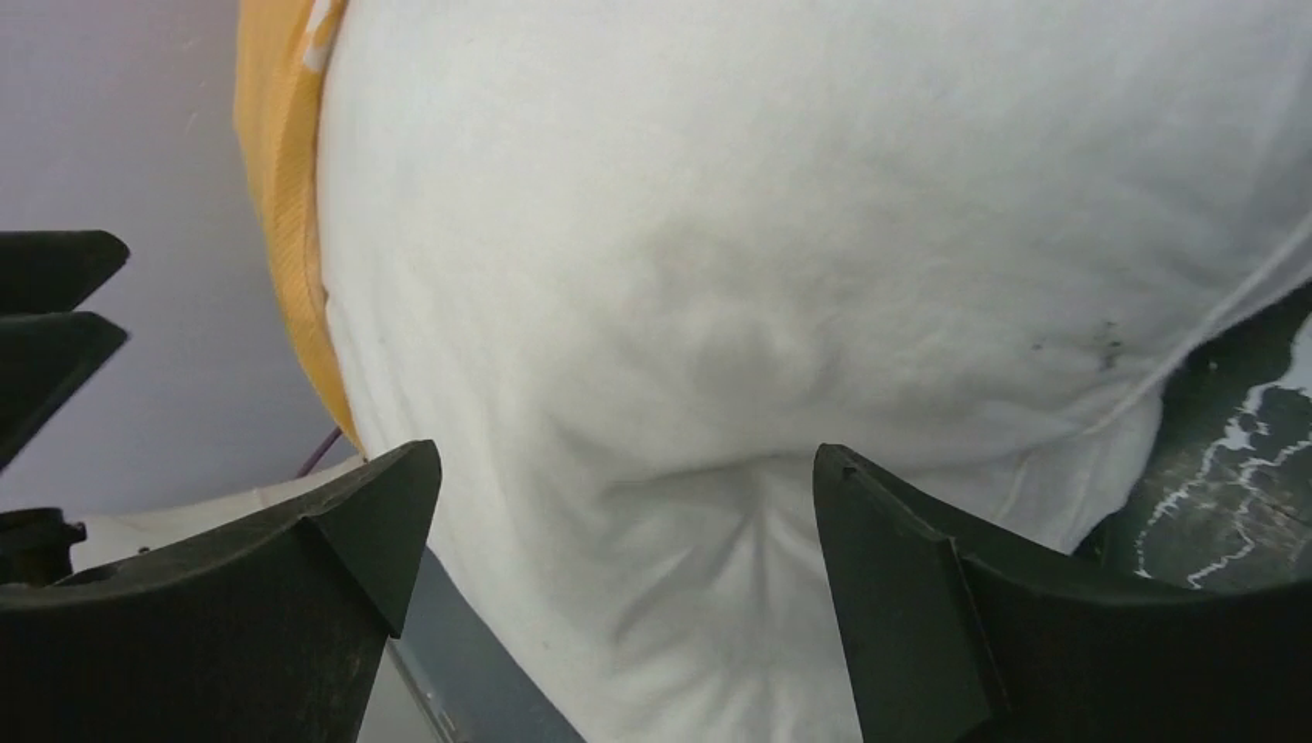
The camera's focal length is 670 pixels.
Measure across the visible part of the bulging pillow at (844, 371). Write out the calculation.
True span ≈ 29.5 cm
Edge pixels: (308, 371), (1170, 371)
Span in the image = 1170 - 308 = 862 px
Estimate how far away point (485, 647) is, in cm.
78.1
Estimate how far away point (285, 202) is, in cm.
26.1
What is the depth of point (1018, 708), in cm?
6.7
